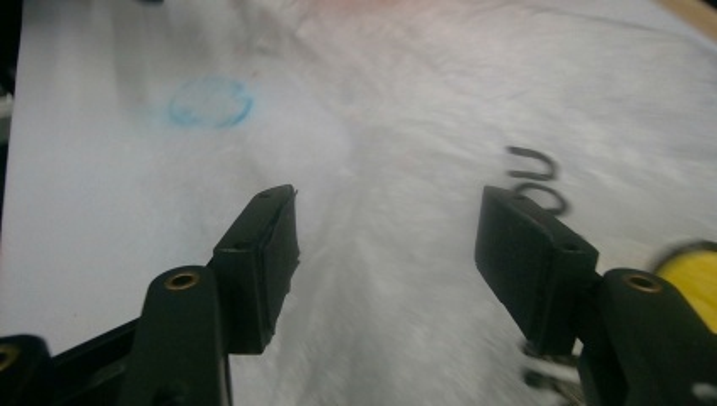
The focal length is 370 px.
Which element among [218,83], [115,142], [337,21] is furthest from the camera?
[337,21]

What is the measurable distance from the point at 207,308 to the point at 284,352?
0.317 feet

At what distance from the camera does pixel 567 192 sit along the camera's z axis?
0.668 feet

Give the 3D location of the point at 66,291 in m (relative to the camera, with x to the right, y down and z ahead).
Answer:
(-0.124, 0.038, 0.155)

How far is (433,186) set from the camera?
0.653 ft

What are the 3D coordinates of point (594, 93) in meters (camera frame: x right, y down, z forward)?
(0.164, -0.075, 0.253)

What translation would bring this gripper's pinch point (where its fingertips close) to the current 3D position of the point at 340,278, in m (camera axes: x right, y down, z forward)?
(-0.017, 0.028, 0.055)

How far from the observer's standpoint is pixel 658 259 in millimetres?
184

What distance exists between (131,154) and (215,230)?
0.228 ft

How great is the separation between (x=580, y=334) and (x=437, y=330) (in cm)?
8.9

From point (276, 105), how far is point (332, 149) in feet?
0.158

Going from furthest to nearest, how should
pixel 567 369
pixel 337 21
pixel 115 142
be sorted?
1. pixel 337 21
2. pixel 115 142
3. pixel 567 369

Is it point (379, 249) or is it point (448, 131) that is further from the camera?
point (448, 131)

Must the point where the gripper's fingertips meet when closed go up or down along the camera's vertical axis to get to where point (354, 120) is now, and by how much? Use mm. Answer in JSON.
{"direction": "up", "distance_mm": 56}

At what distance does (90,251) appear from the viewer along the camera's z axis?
0.165 metres

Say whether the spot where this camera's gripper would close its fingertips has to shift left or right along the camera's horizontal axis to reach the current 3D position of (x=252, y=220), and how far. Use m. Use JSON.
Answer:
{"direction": "left", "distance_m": 0.033}

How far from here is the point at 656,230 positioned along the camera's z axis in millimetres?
193

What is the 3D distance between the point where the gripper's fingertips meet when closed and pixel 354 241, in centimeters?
6.7

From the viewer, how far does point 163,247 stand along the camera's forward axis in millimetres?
169

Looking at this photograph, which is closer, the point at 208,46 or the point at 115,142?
the point at 115,142

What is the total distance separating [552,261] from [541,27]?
287mm

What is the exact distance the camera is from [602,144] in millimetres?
226

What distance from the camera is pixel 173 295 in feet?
0.212

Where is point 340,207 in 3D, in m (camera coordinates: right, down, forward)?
(-0.009, 0.002, 0.188)

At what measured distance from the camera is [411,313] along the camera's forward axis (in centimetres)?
16.0

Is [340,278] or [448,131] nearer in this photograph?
[340,278]

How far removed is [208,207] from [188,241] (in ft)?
0.064
